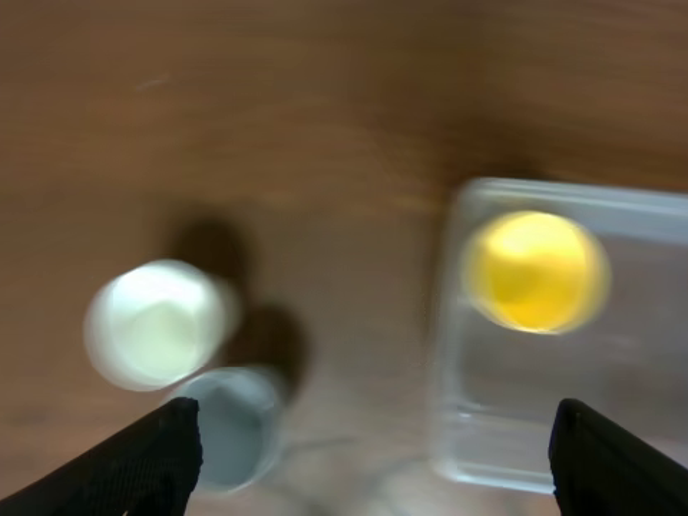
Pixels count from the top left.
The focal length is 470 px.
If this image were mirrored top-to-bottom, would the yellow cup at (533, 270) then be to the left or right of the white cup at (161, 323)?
Right.
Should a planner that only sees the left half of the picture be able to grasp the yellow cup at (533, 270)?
No.
